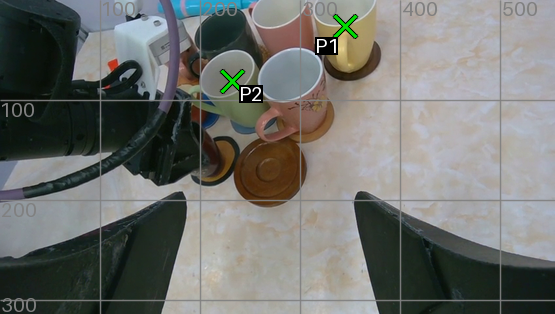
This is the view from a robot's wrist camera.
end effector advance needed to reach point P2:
28.1 centimeters.
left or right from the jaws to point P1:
Right.
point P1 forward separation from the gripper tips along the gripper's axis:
27.1 centimeters.
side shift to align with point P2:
6.3 centimeters left.
